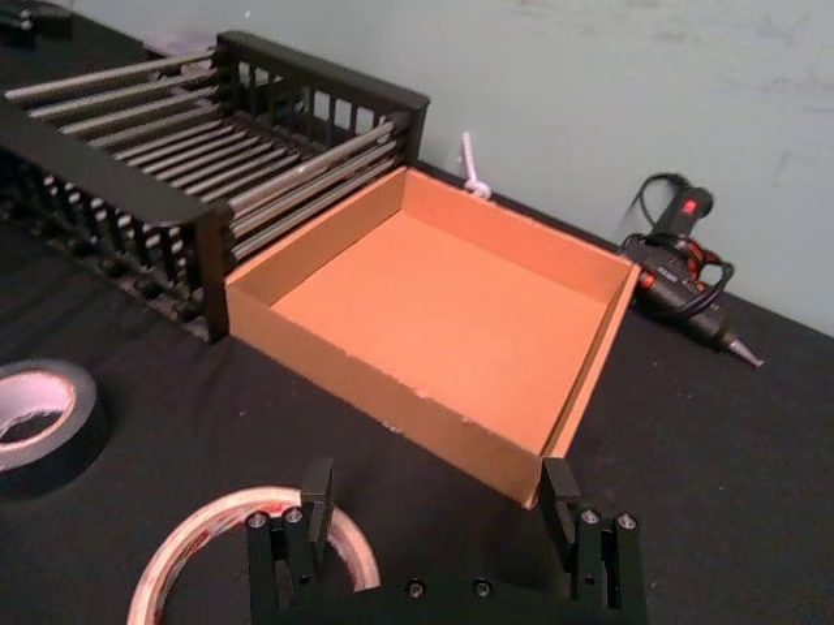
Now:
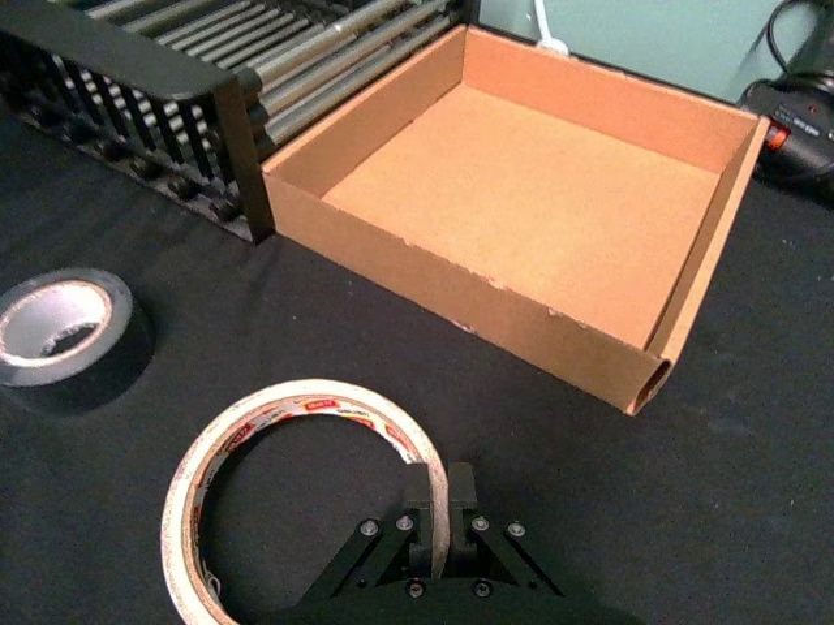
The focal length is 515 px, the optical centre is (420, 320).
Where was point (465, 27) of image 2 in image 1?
[406, 169]
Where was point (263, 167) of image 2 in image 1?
[226, 279]
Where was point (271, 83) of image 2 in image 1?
[241, 211]
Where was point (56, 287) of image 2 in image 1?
[22, 376]
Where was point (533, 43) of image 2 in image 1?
[461, 184]
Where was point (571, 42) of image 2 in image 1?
[493, 183]
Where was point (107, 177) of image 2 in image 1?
[71, 272]
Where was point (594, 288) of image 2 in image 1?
[503, 397]
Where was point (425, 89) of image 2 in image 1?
[369, 216]
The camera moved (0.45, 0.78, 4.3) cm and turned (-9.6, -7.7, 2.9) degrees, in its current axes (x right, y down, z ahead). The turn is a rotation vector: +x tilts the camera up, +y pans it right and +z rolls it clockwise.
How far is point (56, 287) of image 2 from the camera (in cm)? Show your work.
In image 1: (22, 376)
Lens distortion: small
With the camera's turn undone = (22, 376) rotated by (9.6, 7.7, -2.9) degrees = (126, 305)
Shift in x = 126 − 56 = 70 px
Pixels from centre = 126 − 420 = -294 px
Depth = (focal length × move right − pixels from centre × move ahead) / shift = (515 × 0.45 − (-294) × 4.3) / 70 = (231.75 − (-1264.2)) / 70 = 1495.95 / 70 = 21.4 cm
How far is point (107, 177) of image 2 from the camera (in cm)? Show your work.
In image 1: (71, 272)
Lens distortion: small
With the camera's turn undone = (71, 272) rotated by (9.6, 7.7, -2.9) degrees = (153, 205)
Shift in x = 153 − 107 = 46 px
Pixels from centre = 153 − 420 = -267 px
Depth = (focal length × move right − pixels from centre × move ahead) / shift = (515 × 0.45 − (-267) × 4.3) / 46 = (231.75 − (-1148.1)) / 46 = 1379.85 / 46 = 30.0 cm
